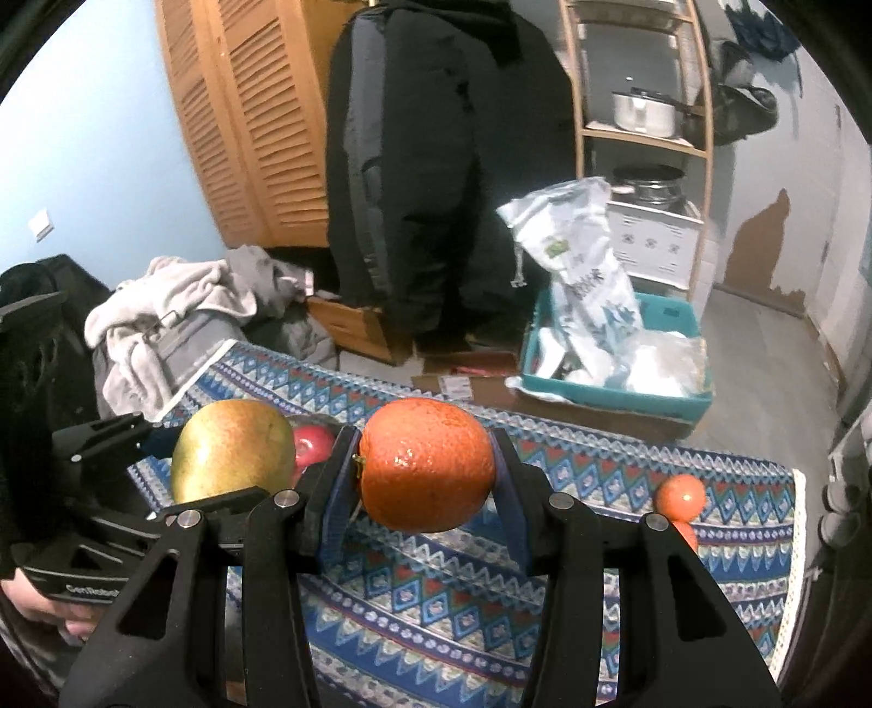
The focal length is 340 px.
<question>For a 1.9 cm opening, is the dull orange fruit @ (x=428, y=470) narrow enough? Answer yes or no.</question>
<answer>no</answer>
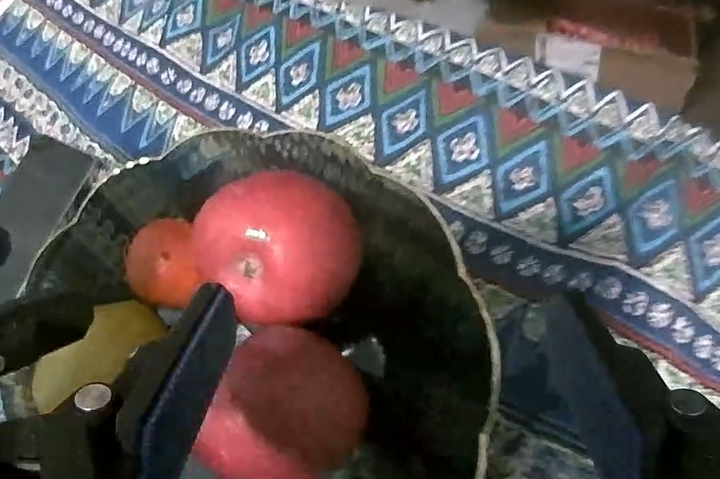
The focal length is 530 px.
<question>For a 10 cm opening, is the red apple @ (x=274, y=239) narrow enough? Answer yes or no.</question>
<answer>yes</answer>
